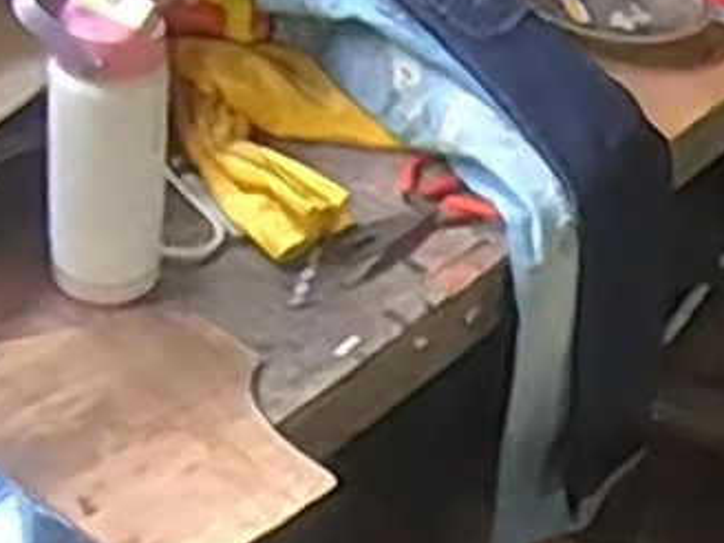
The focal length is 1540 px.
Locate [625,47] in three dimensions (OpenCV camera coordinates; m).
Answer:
(0.245, -0.208, 1.408)

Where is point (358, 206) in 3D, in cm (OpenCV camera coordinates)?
(-0.1, -4.9, 115.8)

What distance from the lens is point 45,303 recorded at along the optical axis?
3.403 ft

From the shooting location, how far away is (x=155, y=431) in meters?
0.956

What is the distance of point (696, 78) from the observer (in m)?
1.413

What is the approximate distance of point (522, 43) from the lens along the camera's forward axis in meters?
1.221

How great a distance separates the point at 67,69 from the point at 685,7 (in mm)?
684

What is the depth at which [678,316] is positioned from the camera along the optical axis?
7.312ft

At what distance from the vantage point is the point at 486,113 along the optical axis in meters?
1.193

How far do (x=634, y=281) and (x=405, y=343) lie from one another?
277 millimetres

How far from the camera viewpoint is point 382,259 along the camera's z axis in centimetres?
111.9

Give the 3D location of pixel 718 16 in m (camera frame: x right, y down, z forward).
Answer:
(0.337, -0.241, 1.426)

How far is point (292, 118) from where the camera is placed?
1226mm

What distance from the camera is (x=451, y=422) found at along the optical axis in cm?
166.7
